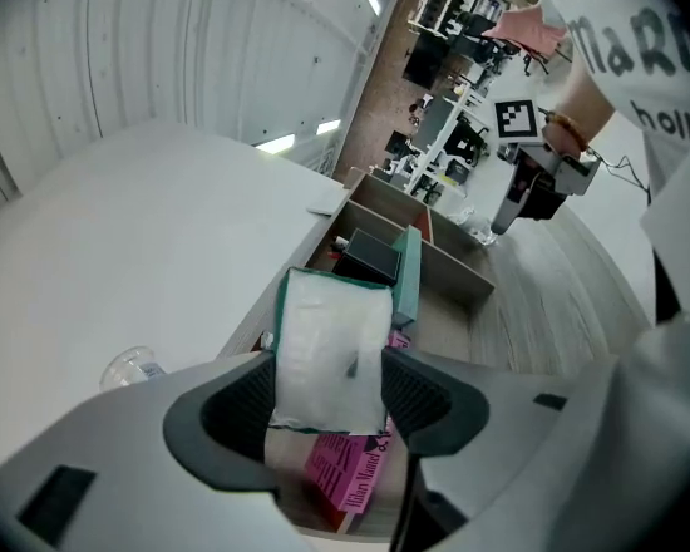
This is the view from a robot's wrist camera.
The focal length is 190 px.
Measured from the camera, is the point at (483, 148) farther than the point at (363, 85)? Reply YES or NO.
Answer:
NO
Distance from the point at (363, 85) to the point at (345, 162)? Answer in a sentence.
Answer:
They're about 228.5 cm apart.
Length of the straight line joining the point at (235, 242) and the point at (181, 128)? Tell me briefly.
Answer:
Close to 108.1 cm.
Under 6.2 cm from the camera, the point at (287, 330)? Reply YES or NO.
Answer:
NO
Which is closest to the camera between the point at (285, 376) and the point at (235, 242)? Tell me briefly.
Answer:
Closer: the point at (285, 376)
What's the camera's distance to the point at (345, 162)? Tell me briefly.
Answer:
Around 532.3 cm.
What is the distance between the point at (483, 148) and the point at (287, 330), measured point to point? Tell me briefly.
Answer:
Looks like 336.6 cm.
